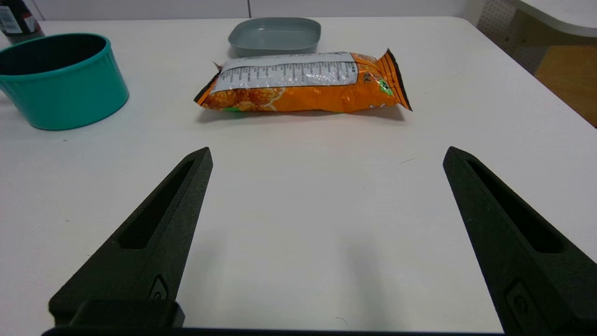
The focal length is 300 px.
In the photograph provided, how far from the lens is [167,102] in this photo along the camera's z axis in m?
0.355

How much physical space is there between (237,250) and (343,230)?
3.01 inches

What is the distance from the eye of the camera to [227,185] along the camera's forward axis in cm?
25.5

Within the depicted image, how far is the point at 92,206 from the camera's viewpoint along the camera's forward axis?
0.240 meters

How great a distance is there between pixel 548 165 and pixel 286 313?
26.1 centimetres

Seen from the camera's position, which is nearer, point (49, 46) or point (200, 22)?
point (49, 46)

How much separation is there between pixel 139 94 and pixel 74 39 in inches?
3.54

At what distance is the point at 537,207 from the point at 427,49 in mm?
305

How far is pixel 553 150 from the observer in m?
0.280

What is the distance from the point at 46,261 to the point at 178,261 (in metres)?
0.187

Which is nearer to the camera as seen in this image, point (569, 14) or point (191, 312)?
point (191, 312)

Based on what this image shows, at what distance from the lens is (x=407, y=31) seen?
1.684ft

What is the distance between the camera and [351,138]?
11.75 inches

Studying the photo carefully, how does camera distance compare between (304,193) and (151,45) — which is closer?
(304,193)

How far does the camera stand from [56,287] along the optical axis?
19.2cm

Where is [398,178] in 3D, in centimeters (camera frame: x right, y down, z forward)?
(8.3, 0.7, 25.8)

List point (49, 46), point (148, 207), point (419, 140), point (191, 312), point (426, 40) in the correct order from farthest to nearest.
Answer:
point (426, 40) > point (49, 46) > point (419, 140) > point (191, 312) > point (148, 207)

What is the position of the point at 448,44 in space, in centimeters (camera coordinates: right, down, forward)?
(22.9, -19.5, 46.7)

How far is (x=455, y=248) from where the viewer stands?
20.7cm

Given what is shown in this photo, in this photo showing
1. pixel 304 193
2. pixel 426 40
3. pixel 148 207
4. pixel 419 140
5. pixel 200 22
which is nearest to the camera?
pixel 148 207

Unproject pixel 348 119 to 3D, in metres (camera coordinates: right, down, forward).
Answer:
(0.050, -0.054, 0.323)

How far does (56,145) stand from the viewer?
0.299 metres

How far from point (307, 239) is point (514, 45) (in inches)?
31.71
